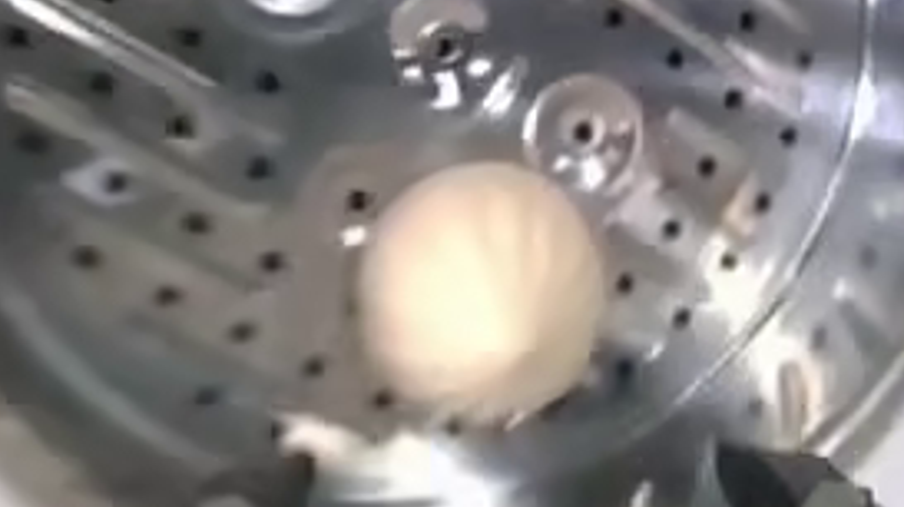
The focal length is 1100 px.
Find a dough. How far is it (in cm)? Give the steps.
Position in the image: (478, 276)
Endpoints: (481, 164), (481, 422)
Size in pixels = 422 − 164 = 258 px
True size ≈ 7.2 cm
Depth = focal length × true size / size in pixels = 1100 × 7.2 / 258 = 30.7 cm
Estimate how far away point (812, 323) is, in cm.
33.6
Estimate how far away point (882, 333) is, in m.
0.314
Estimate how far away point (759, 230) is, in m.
0.362
